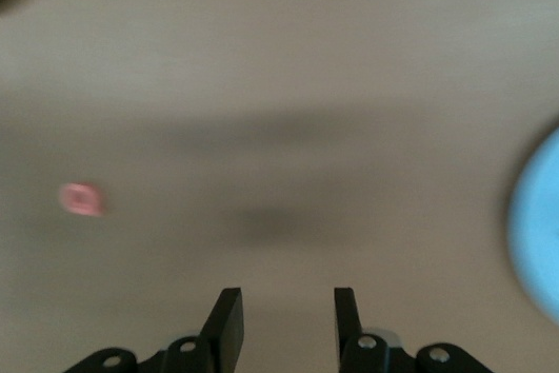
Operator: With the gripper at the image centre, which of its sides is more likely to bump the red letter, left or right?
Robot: left
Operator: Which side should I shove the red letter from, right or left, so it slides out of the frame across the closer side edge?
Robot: right
